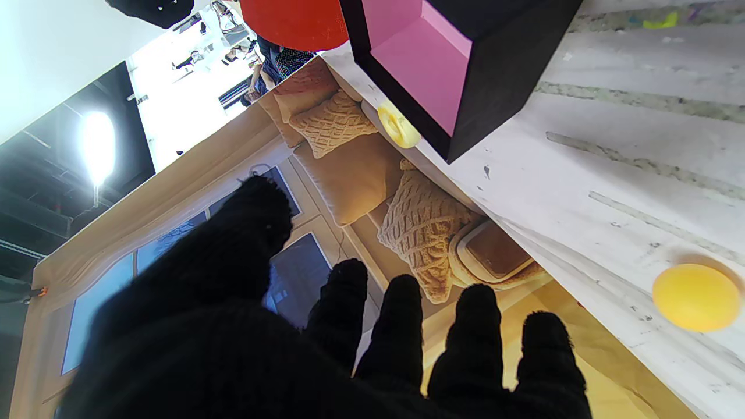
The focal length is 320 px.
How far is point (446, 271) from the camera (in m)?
0.55
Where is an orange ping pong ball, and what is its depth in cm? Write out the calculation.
Location: (695, 297)
Endpoints: (690, 330), (703, 265)
Apparent size = sqrt((703 - 690)^2 + (330 - 265)^2) = 66 px
Actual size: about 4.1 cm
Distance = focal length * actual size / apparent size = 320 * 4.1 / 66 = 19.9 cm
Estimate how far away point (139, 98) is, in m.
3.92
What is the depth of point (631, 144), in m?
0.19
